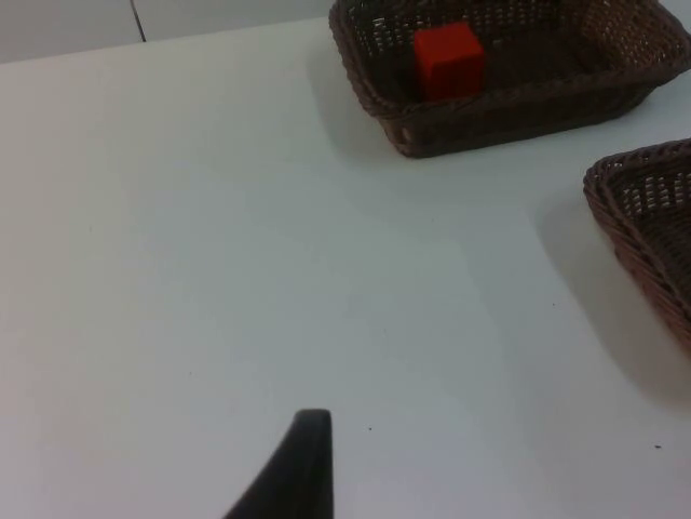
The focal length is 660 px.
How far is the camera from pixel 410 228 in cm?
53.7

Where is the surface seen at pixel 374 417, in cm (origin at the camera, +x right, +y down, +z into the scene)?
(1.6, 9.5, 43.2)

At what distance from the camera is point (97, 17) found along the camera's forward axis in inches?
27.47

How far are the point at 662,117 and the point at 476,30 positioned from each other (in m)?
0.20

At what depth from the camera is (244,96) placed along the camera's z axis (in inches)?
25.99

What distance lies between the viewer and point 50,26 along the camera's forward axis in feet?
2.28

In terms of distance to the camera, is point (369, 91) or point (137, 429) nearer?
point (137, 429)

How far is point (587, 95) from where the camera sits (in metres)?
0.55

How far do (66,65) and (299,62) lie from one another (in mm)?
249

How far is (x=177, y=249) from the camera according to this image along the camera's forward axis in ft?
1.76

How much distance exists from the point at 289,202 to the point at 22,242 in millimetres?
221

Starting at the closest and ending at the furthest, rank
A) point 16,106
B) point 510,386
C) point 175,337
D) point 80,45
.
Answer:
point 510,386
point 175,337
point 16,106
point 80,45

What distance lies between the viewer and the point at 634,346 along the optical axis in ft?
1.50

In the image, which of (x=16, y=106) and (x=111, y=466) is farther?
(x=16, y=106)

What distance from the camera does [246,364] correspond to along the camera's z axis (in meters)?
0.46

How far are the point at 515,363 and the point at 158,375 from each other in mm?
246

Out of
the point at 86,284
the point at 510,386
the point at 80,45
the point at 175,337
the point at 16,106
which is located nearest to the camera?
the point at 510,386

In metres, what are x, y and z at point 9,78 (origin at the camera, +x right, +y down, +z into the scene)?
(-0.356, -0.202, 0.699)

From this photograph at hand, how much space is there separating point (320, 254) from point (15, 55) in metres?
0.44

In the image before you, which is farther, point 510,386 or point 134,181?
point 134,181

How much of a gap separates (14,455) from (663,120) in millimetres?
588

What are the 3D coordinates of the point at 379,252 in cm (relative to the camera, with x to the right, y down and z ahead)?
(2.4, -1.5, 52.3)

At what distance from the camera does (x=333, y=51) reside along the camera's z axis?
2.310 feet
